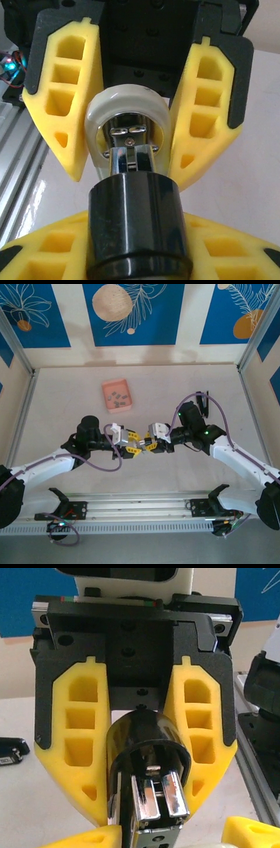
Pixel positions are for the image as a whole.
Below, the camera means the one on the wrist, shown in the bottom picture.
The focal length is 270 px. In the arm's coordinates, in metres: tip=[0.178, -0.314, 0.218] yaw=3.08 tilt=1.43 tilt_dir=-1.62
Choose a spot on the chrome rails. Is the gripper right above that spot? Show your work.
Chrome rails: at (155, 799)
Going straight down, the gripper lands at: (173, 834)
Gap right in the image ~ -0.003 m
Gap up in the image ~ -0.004 m
Image right, in the arm's axes = (cos(yaw), sin(yaw)) = (cos(3.08), sin(3.08)) = (-0.998, 0.062)
Image up, in the arm's axes = (-sin(yaw), cos(yaw)) = (-0.062, -0.998)
Move = gap right * image right + gap up * image up = -0.003 * (-0.998, 0.062) + (-0.004) * (-0.062, -0.998) = (0.003, 0.004) m
Goal = tip + move = (0.178, -0.314) + (0.003, 0.004) = (0.181, -0.310) m
Length of the move = sqrt(0.003**2 + 0.004**2) = 0.005 m
Lined up (within 0.02 m)? 0.005 < 0.02, so yes
